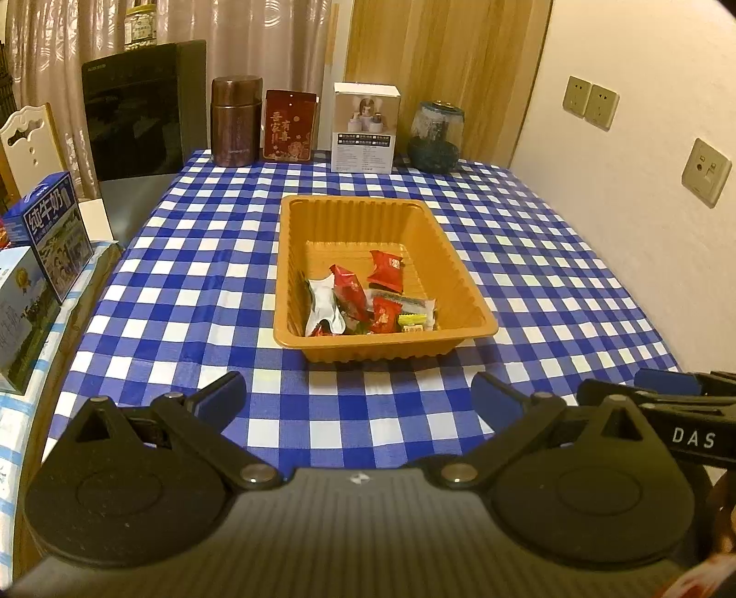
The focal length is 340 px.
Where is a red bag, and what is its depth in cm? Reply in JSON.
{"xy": [348, 291], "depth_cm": 36.0}
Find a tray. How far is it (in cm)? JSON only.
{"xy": [323, 231], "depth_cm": 49.4}
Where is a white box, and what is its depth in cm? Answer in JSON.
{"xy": [364, 144], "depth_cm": 67.1}
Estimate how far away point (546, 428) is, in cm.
7.2
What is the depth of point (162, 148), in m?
0.770
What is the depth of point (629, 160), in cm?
47.9
